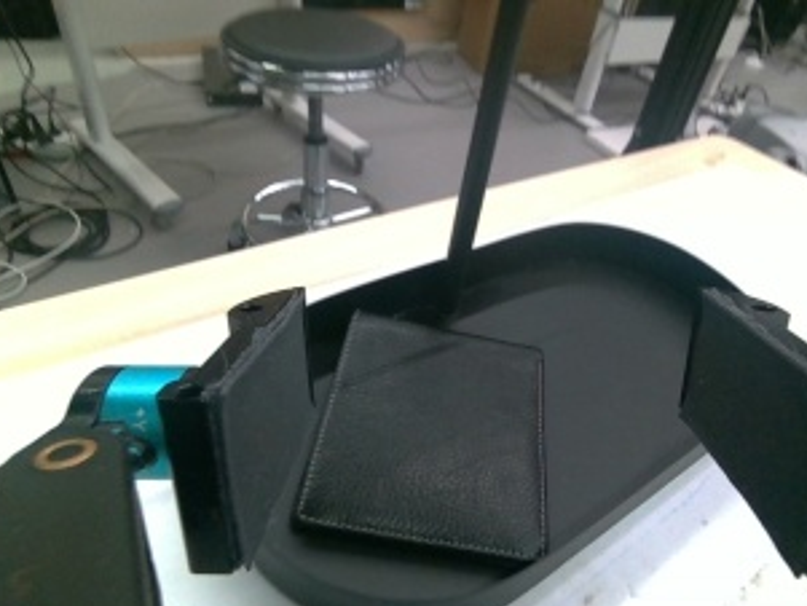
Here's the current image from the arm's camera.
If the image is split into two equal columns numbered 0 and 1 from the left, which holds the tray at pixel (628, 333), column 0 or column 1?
column 1
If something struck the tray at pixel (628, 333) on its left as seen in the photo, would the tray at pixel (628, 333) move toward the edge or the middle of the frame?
the edge
